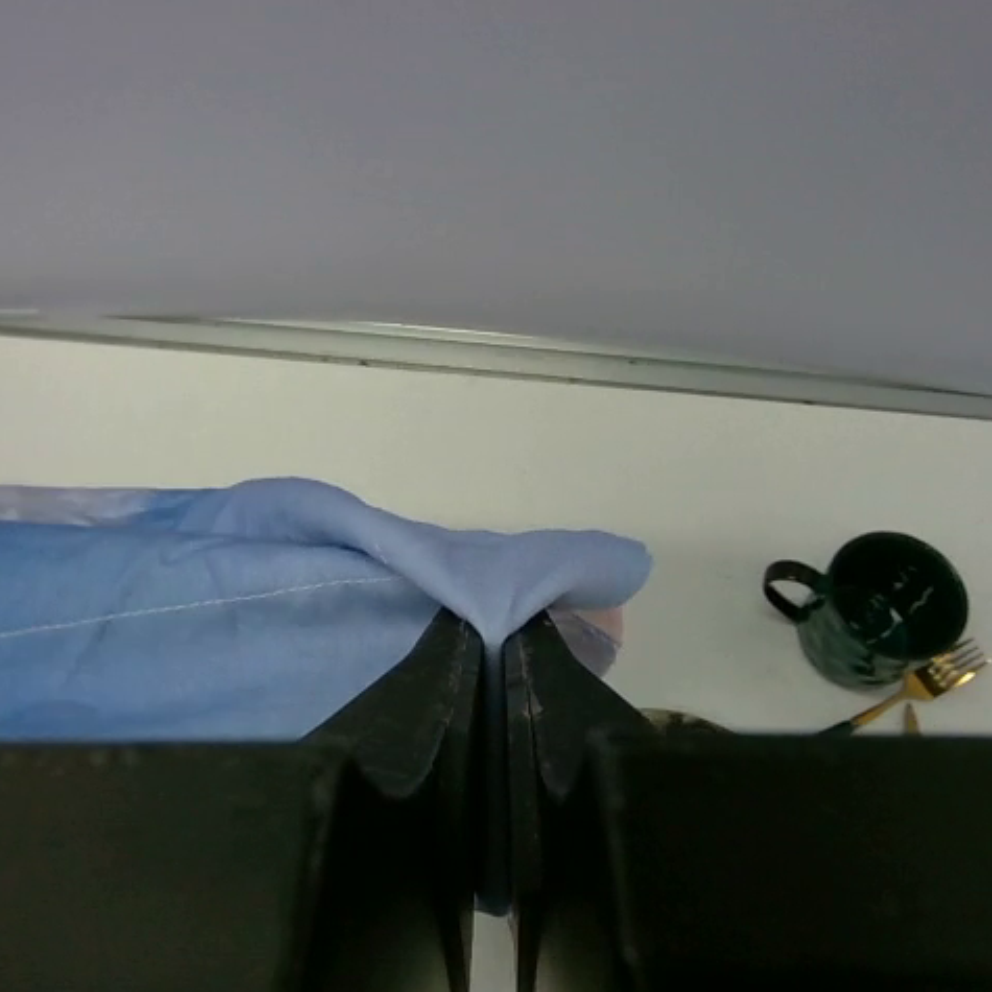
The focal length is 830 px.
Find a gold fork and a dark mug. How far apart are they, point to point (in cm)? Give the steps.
Gold fork: at (955, 673), depth: about 57.6 cm
Dark mug: at (886, 606), depth: about 57.6 cm
Offset in the image plane: about 6.9 cm
Depth offset = 57.6 - 57.6 = 0.0 cm
Distance = sqrt(offset in the image plane^2 + depth offset^2) = sqrt(6.9^2 + 0.0^2) = 6.9 cm
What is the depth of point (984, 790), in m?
0.033
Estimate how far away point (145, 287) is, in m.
0.730
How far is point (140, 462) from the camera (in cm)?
68.4
